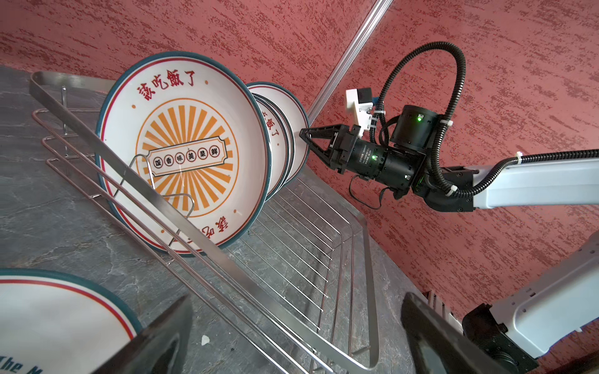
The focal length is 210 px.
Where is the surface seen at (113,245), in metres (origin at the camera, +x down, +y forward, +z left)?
(0.062, 0.233, 0.204)

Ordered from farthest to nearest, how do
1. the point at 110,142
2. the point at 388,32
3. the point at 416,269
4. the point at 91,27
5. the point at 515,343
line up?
the point at 388,32 → the point at 416,269 → the point at 91,27 → the point at 515,343 → the point at 110,142

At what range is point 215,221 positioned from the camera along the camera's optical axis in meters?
0.23

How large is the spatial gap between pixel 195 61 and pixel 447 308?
0.86m

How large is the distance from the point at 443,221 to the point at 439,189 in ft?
1.45

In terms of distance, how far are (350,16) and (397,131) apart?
580mm

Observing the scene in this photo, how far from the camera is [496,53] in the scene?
588 millimetres

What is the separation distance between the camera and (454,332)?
0.230ft

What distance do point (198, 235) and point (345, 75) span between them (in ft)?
2.77

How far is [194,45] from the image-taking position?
47.8cm

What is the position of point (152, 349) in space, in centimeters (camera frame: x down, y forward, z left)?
(5.0, 6.9, 4.7)

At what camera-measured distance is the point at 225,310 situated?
25.4 centimetres

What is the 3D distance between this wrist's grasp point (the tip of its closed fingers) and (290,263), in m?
0.30

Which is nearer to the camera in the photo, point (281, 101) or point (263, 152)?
point (263, 152)

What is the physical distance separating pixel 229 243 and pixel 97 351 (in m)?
0.12

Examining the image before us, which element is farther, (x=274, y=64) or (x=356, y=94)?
(x=274, y=64)

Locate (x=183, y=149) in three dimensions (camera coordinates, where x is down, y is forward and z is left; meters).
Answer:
(-0.038, 0.237, 0.128)

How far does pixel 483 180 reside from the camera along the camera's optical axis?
0.30 meters

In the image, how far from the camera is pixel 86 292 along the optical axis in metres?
0.18

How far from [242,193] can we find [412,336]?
184 millimetres

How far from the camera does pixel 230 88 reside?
213 millimetres

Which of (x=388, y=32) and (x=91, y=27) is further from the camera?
(x=388, y=32)

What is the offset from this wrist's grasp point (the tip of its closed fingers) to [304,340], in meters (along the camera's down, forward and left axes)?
(0.062, 0.070, -0.007)

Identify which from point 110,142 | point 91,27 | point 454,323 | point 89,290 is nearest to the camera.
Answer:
point 89,290

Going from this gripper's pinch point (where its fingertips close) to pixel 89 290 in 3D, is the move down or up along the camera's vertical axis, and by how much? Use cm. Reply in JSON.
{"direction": "down", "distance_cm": 3.2}

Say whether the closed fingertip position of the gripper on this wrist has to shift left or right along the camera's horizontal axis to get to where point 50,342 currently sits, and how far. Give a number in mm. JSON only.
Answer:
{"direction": "left", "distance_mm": 173}

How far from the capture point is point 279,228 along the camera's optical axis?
43.2cm
